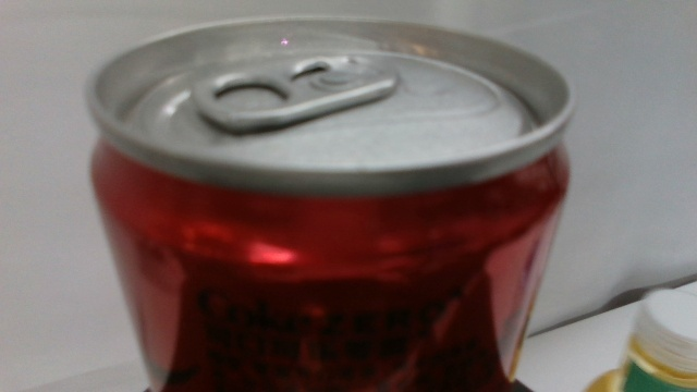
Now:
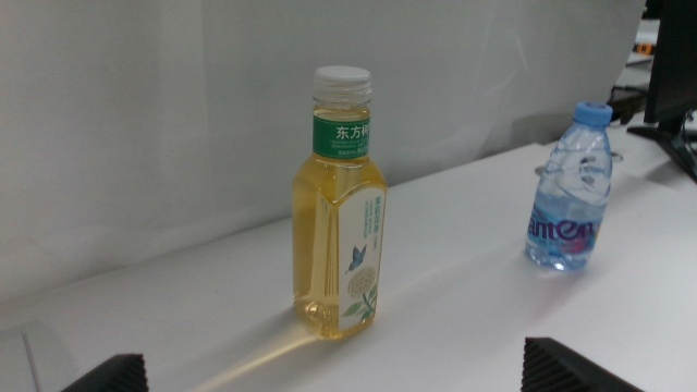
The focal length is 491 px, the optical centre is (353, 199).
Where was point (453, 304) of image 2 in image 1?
out of view
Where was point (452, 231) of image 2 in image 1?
out of view
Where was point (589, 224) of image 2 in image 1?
out of view
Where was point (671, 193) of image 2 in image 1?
out of view
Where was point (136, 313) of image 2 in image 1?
out of view
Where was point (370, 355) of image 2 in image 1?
out of view
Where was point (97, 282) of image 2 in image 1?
out of view
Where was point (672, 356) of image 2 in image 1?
out of view
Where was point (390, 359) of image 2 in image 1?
out of view
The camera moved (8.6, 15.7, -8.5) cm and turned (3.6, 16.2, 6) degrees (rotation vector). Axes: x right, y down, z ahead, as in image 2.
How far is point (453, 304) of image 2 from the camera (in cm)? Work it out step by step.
In image 1: out of view, so can't triangulate
Depth ≈ 41.0 cm
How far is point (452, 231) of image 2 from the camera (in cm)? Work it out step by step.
In image 1: out of view, so can't triangulate
Depth ≈ 51.3 cm
